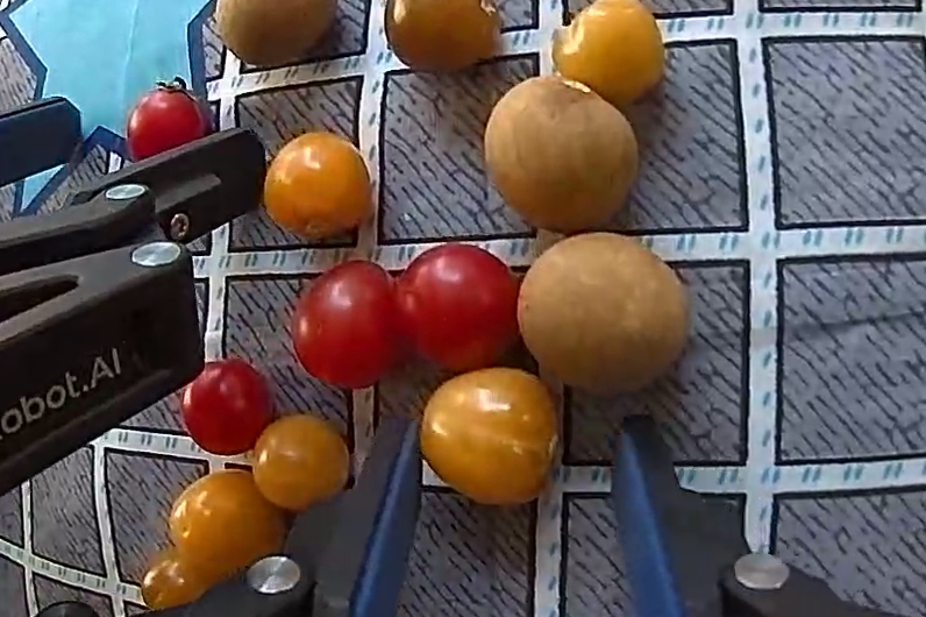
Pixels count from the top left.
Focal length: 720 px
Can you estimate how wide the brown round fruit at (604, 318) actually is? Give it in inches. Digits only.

1.1

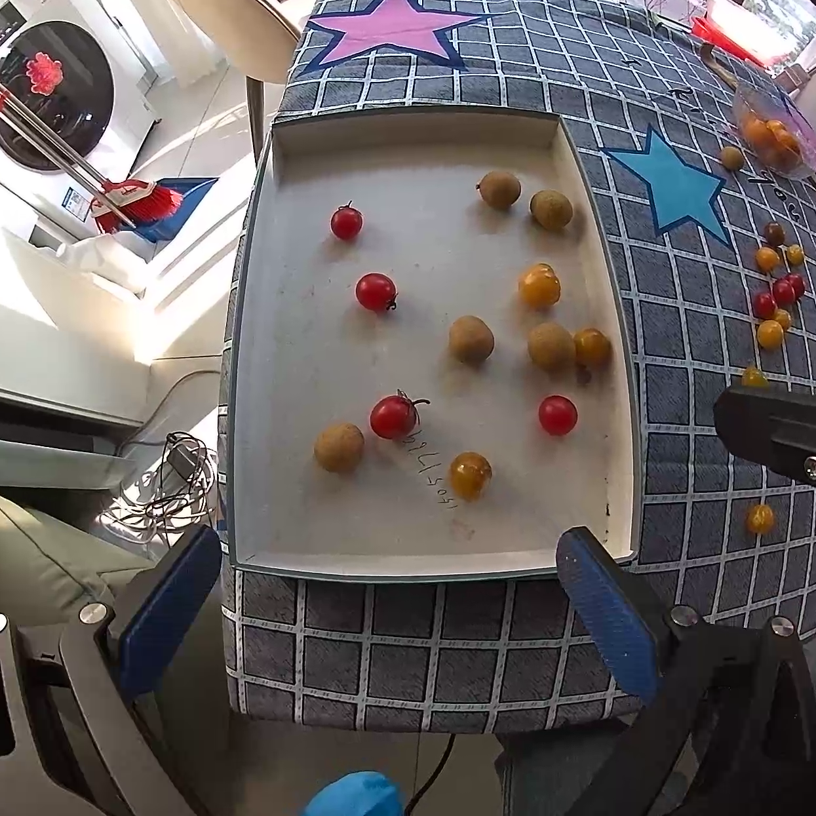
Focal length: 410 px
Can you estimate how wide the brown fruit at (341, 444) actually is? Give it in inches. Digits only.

1.0

